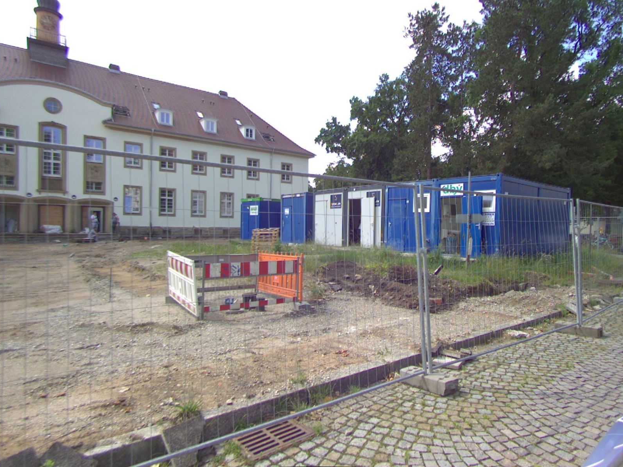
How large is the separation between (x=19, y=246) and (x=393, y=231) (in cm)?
2382

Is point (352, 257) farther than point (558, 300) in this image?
Yes

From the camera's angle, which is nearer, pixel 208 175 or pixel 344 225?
pixel 344 225

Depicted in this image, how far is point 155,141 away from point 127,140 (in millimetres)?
2388

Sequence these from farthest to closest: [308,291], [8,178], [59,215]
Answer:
[59,215] → [8,178] → [308,291]

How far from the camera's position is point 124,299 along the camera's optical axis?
357 inches

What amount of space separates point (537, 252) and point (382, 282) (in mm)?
6938

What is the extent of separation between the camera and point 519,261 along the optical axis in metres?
11.6

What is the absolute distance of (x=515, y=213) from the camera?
1269cm

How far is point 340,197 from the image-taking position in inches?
718

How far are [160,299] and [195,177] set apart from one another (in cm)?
3046

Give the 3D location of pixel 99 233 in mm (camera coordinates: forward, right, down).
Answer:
(33082, -17897, -22)

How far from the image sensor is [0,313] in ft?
26.3

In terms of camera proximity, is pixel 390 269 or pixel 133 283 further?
pixel 133 283

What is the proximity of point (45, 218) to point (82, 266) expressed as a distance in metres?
20.9

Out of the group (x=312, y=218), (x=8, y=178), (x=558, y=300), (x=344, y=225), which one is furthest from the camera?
(x=8, y=178)

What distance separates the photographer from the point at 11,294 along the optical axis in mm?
10245

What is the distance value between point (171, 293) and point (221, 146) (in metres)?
32.8

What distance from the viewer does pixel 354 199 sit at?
21.4m

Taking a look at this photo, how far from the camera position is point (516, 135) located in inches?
1271

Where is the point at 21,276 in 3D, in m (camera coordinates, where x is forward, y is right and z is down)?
(13.17, -9.70, 1.38)

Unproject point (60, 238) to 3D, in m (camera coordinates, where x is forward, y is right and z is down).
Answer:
(30.07, -19.19, 0.39)

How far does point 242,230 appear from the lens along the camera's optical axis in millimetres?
26604
